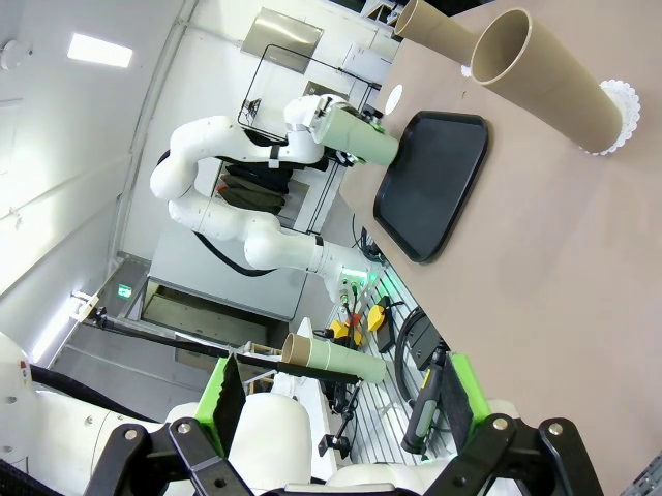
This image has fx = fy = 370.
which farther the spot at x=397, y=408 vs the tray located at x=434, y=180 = spot at x=397, y=408
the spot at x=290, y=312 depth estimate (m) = 4.87
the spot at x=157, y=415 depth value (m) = 2.98
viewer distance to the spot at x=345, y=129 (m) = 0.76
